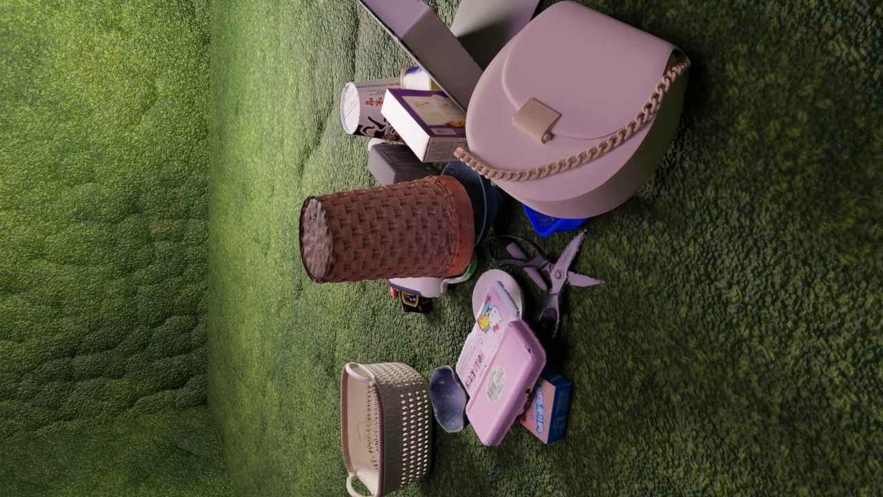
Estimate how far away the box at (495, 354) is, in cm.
88.3
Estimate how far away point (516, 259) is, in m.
0.88
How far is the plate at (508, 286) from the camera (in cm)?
91.5
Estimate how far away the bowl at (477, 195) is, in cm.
93.1
